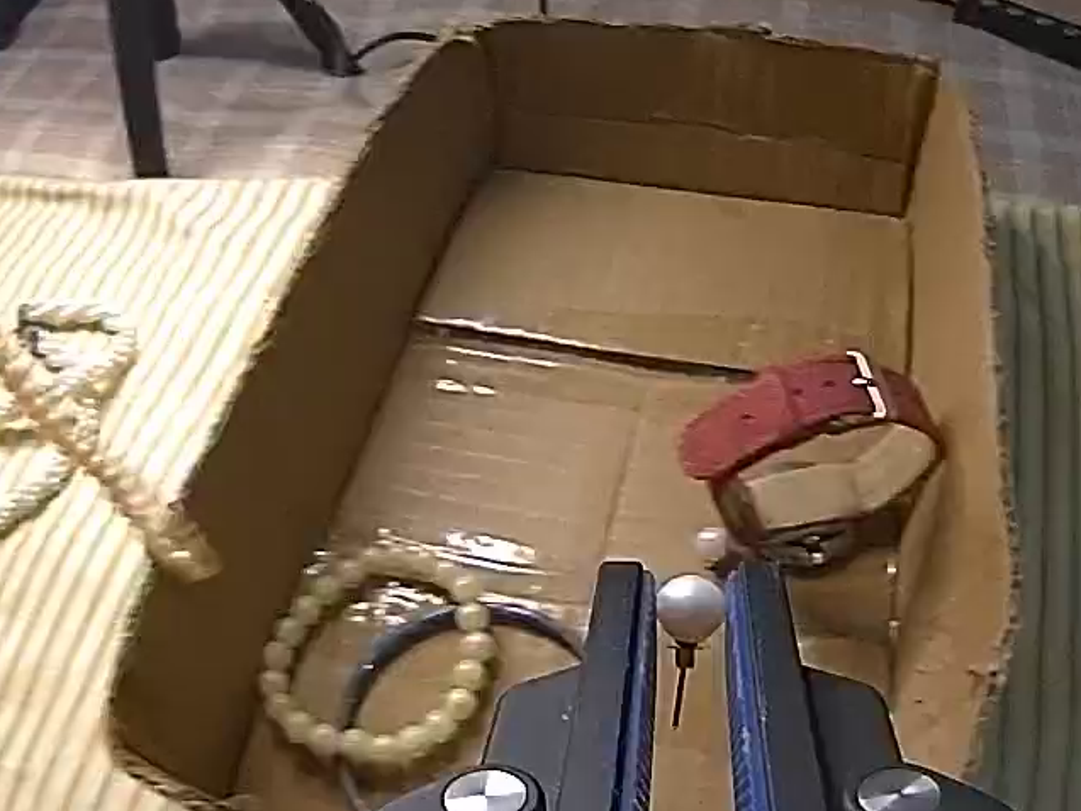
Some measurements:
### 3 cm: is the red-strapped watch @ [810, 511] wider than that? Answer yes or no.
yes

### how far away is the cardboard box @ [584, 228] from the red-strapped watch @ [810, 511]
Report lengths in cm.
About 13.3 cm apart.

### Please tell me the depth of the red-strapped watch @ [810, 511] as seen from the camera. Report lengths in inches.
It's 10.7 in away.

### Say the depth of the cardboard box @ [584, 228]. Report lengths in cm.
Roughly 35.2 cm from the viewpoint.

